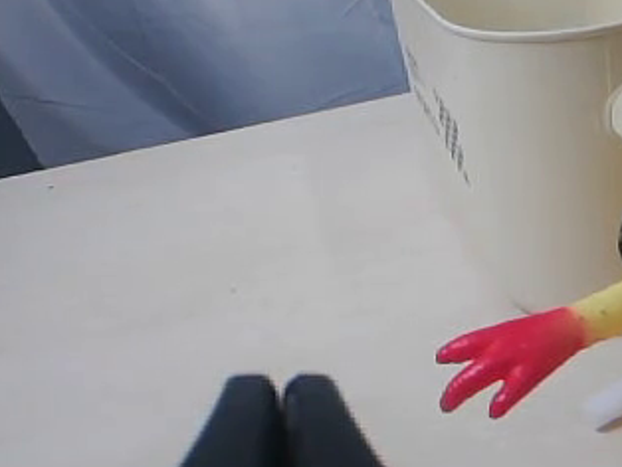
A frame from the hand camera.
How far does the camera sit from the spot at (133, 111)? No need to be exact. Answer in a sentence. The spot at (133, 111) sits about 979 mm away.
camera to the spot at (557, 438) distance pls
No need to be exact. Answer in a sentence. I'd say 388 mm.
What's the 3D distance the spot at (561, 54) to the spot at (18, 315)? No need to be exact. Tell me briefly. About 332 mm apart.
